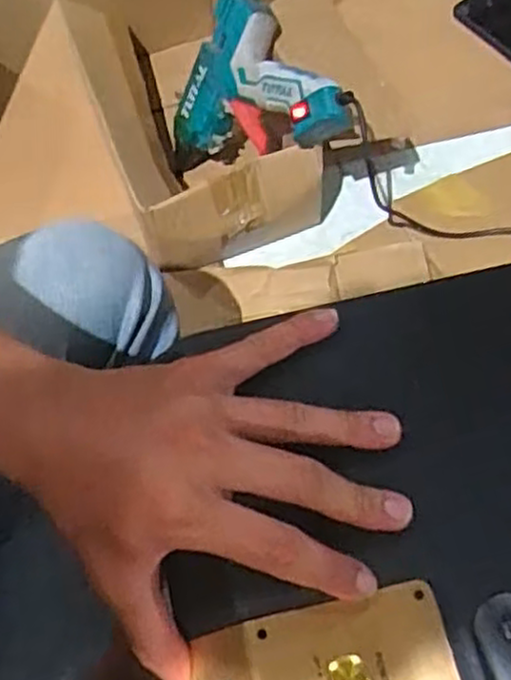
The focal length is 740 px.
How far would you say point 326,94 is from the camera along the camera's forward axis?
25.04 inches

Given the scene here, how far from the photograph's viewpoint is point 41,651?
484mm

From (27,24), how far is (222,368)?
0.863m

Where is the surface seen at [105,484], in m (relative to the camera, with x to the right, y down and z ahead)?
(-0.064, 0.061, 0.319)

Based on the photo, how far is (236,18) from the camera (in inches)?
27.88

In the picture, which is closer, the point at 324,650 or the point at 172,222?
the point at 324,650

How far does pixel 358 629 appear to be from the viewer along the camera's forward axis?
1.054 ft

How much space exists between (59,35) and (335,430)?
25.78 inches

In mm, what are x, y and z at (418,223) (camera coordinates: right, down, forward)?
(161, -115, 734)

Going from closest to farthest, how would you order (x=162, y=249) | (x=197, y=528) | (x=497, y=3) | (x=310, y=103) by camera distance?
(x=197, y=528) < (x=310, y=103) < (x=162, y=249) < (x=497, y=3)

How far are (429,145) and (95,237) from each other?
0.481m

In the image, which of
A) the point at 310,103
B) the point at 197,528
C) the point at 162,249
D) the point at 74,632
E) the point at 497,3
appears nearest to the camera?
the point at 197,528

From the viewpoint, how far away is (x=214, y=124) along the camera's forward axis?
0.752m

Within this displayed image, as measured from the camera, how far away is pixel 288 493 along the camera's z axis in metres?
0.316

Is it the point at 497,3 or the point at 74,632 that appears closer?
the point at 74,632

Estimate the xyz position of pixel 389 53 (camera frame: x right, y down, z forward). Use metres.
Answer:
(0.169, -0.361, 0.918)

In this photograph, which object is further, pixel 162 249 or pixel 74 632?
pixel 162 249

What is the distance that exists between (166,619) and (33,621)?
184 millimetres

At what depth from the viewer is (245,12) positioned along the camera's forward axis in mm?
705

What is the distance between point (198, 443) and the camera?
0.311m

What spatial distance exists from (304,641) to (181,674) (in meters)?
0.060

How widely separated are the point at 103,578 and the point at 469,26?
32.27 inches

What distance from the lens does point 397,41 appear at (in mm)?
920
